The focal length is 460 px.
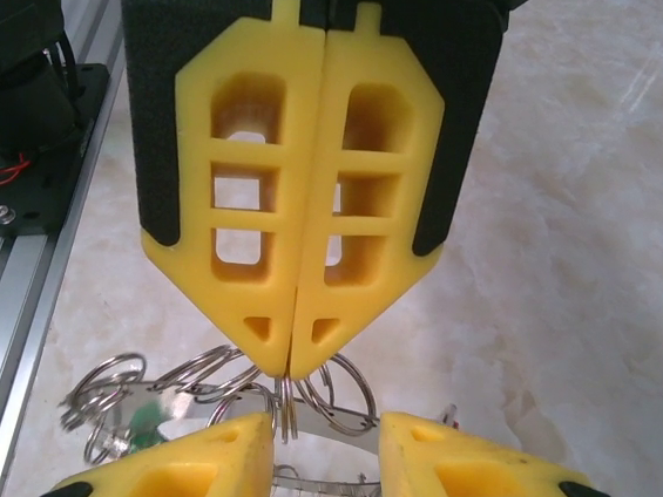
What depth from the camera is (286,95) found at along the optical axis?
6.8cm

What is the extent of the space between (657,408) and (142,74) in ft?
1.009

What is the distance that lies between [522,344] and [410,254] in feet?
0.744

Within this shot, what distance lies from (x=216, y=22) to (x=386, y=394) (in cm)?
23.0

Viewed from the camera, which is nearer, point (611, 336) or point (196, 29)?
point (196, 29)

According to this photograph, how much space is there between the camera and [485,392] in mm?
261

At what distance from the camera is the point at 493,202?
0.350 metres

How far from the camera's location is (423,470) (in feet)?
0.218

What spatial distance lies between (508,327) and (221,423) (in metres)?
0.242

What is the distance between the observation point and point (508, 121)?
0.408m

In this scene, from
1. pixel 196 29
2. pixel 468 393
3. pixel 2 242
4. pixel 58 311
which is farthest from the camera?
pixel 2 242

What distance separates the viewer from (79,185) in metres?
0.350

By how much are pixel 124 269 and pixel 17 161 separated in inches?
5.41

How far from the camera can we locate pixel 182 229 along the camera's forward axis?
0.241ft

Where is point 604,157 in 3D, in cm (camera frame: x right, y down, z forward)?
(22.5, -7.5, 38.3)

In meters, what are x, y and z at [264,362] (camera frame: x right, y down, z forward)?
(-0.013, 0.022, 0.088)

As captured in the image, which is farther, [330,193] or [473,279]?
[473,279]

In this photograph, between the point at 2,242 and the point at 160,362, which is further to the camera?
the point at 2,242

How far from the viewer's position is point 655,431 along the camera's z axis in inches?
9.81

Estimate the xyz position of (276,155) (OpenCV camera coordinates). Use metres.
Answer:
(-0.009, -0.014, 0.072)

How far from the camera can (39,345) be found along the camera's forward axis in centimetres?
27.1

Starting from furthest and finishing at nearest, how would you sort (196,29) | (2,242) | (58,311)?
(2,242)
(58,311)
(196,29)

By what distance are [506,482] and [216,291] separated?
0.055 meters
